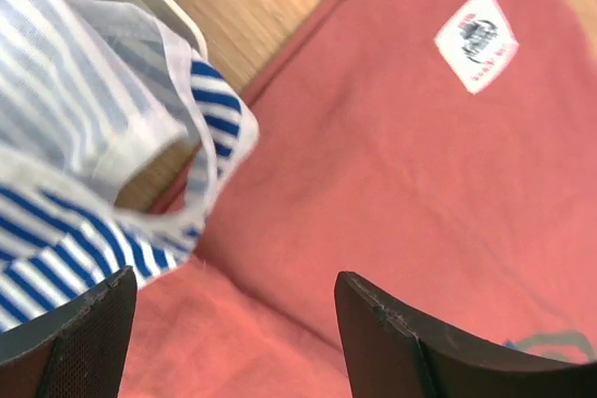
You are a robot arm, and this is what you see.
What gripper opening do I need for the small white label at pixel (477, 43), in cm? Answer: Roughly 4.2 cm.
